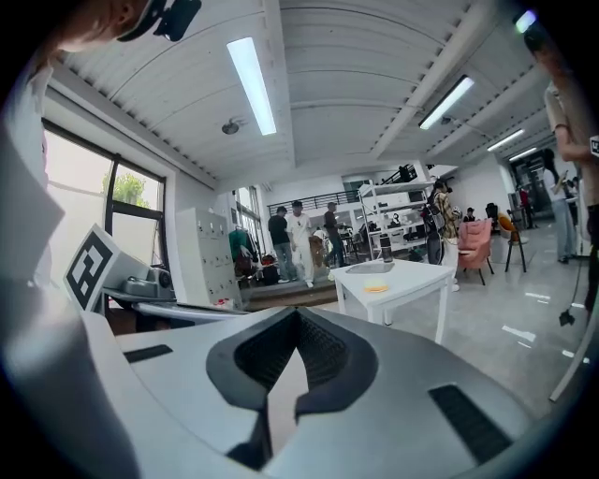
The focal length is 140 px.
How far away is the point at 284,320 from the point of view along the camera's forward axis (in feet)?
0.294

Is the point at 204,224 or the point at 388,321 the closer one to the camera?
the point at 388,321

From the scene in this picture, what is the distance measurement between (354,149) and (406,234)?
102.29 inches

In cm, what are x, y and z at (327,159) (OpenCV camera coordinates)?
(64.3, -178.8, 297.6)

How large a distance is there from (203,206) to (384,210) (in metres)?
3.604

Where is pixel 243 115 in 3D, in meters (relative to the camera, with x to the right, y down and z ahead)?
(-0.758, -1.676, 1.515)

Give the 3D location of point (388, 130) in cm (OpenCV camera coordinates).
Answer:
(170.4, -203.1, 203.8)

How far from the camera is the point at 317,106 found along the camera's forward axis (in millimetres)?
1570

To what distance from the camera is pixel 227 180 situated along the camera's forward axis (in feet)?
9.928

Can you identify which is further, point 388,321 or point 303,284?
point 303,284

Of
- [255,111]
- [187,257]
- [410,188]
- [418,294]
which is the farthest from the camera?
[410,188]

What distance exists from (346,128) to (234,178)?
8.518 ft

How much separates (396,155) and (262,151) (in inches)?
127.03

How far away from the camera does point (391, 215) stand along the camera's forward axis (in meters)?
3.105

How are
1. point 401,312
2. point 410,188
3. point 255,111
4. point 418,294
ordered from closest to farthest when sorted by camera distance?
point 418,294 < point 255,111 < point 401,312 < point 410,188

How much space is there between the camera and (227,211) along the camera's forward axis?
363.6 centimetres

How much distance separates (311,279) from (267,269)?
1010 mm

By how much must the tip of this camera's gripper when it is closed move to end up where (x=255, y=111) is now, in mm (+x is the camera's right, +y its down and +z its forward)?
(-466, -1436, 1111)

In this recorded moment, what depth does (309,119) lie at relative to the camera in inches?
71.56

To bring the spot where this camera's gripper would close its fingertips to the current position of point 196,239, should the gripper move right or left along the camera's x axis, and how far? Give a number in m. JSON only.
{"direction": "left", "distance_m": 1.437}

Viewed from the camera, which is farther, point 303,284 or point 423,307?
point 303,284

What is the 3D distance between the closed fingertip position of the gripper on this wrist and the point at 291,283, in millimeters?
3094

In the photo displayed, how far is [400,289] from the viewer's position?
57.8 cm

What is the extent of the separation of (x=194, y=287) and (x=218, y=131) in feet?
7.635

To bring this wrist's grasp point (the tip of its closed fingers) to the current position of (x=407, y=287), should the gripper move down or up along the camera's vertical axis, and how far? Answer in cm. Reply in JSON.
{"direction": "down", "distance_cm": 19.1}

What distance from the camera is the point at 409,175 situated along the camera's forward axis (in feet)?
17.843

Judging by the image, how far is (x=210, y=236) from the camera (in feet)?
6.663
